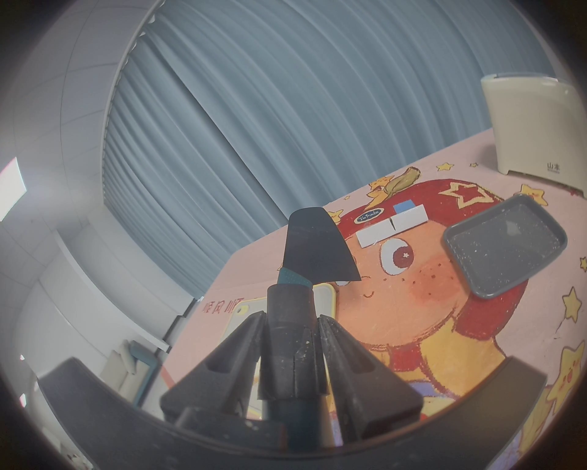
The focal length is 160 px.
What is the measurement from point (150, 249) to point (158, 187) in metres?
1.670

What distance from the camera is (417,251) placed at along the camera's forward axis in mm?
181

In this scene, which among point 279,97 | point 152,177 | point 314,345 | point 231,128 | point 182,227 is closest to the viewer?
point 314,345

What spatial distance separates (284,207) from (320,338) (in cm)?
102.3

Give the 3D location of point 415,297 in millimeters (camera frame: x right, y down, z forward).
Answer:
(137, 70, 143)

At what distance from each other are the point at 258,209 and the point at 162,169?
3.412 ft

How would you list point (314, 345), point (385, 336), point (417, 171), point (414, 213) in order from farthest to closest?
point (417, 171) → point (414, 213) → point (385, 336) → point (314, 345)

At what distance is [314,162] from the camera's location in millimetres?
919

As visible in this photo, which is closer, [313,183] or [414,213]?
[414,213]

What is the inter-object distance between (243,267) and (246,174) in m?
0.715

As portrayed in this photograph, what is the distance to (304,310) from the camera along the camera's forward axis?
0.080 m

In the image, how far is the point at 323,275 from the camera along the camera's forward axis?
112mm

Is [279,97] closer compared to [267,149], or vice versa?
[279,97]

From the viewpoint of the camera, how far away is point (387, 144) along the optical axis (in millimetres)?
716

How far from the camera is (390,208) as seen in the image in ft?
0.935

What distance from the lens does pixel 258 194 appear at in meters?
1.075

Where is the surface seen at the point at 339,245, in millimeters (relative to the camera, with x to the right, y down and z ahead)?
(42, 10, 139)

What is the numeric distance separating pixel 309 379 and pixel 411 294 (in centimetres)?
15.9

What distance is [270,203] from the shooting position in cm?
110.1

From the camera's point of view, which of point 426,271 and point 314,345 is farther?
point 426,271

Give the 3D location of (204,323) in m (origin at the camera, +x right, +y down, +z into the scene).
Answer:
(-0.256, 0.258, 0.389)

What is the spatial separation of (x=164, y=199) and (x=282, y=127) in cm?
142.6

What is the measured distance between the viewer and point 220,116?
2.623 feet
